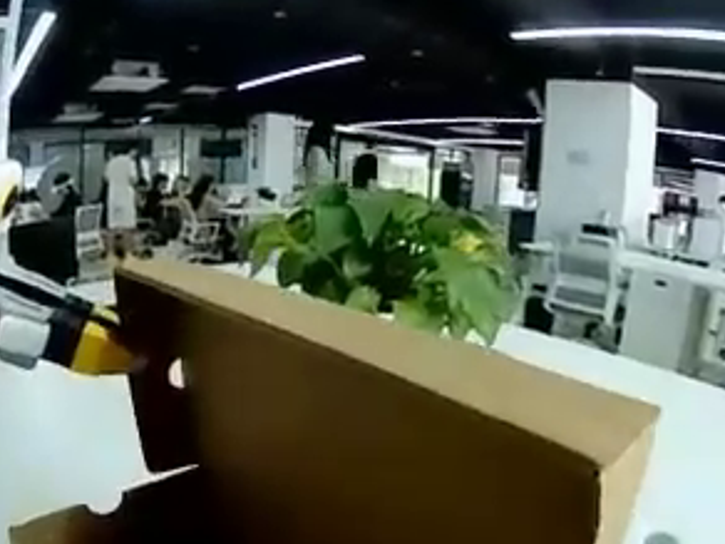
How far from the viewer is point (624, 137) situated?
4988 millimetres

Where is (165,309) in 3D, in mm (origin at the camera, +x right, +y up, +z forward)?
(-119, -19, 300)

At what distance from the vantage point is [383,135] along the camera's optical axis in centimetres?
612.9

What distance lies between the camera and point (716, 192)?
5.25 m

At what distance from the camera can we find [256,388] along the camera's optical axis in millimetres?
242

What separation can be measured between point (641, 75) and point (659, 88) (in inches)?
15.36

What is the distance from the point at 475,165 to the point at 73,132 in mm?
4956

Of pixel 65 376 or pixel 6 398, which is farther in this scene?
pixel 65 376

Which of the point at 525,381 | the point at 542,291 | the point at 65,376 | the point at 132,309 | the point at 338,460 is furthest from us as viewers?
the point at 542,291

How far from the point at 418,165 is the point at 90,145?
4.07 m

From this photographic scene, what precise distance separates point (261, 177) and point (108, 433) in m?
5.66

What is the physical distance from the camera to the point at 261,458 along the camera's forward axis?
0.26 meters

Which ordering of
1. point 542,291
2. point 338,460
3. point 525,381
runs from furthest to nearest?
point 542,291 > point 338,460 > point 525,381

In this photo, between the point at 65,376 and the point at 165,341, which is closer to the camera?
the point at 165,341

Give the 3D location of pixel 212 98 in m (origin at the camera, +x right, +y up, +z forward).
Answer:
(-1.863, 2.250, 6.192)

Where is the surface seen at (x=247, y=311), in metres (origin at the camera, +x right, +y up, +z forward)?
(-0.042, -0.014, 0.188)

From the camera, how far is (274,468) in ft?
0.81

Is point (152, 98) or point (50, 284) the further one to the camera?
point (152, 98)

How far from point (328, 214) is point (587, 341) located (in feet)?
10.06

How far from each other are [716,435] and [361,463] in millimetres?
689

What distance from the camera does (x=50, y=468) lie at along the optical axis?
0.48m

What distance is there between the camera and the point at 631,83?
193.03 inches

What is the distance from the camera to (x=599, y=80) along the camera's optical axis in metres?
5.09
